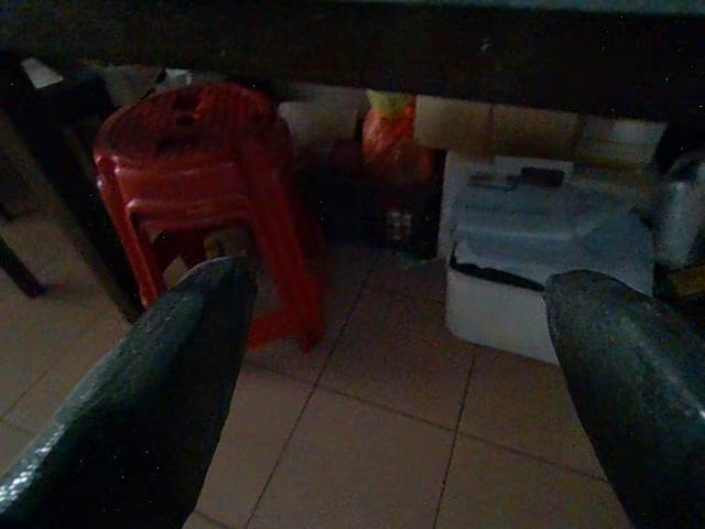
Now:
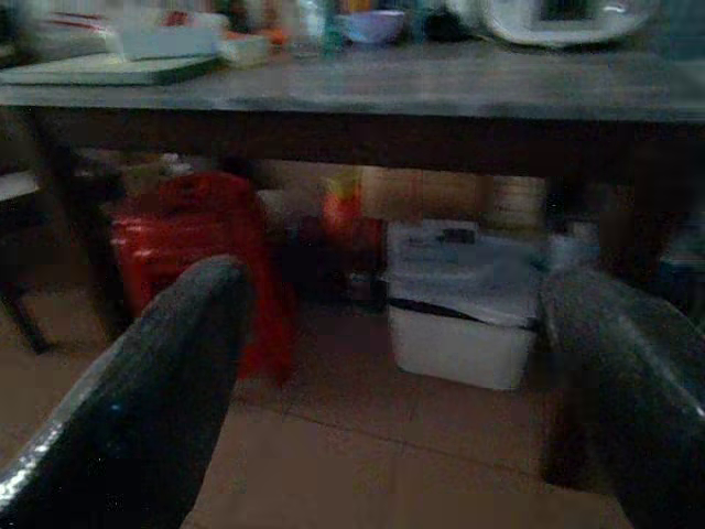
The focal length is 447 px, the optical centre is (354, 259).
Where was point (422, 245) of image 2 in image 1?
[493, 188]
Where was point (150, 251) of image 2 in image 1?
[138, 202]
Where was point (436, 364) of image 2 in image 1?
[499, 336]
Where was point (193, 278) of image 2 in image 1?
on the gripper
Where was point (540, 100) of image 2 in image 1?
out of view
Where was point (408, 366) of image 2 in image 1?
[462, 334]
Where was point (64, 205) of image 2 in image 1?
[19, 134]
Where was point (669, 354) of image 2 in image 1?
on the gripper
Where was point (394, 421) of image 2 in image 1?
[446, 404]
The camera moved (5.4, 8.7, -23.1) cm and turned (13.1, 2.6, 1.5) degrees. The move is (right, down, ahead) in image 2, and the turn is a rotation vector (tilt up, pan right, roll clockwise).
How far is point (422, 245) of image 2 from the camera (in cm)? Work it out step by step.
Match in image 1: (493, 188)
Lens distortion: small
With the camera's turn undone = (493, 188) rotated by (-13.1, -2.6, -1.5) degrees = (469, 288)
Shift in x = 469 - 422 = 47 px
Pixels from centre = 469 - 354 = 115 px
Depth = (focal length × move right - pixels from centre × move ahead) / shift = (447 × 5.4 - 115 × (-23.1)) / 47 = (2413.8 - (-2656.5)) / 47 = 5070.3 / 47 = 107.9 cm
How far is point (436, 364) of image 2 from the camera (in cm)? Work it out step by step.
Match in image 1: (499, 336)
Lens distortion: small
With the camera's turn undone = (499, 336) rotated by (-13.1, -2.6, -1.5) degrees = (489, 442)
Shift in y = 442 - 364 = 78 px
Pixels from centre = 442 - 259 = 183 px
Depth = (focal length × move down - pixels from centre × move ahead) / shift = (447 × 8.7 - 183 × (-23.1)) / 78 = (3888.9 - (-4227.3)) / 78 = 8116.2 / 78 = 104.1 cm
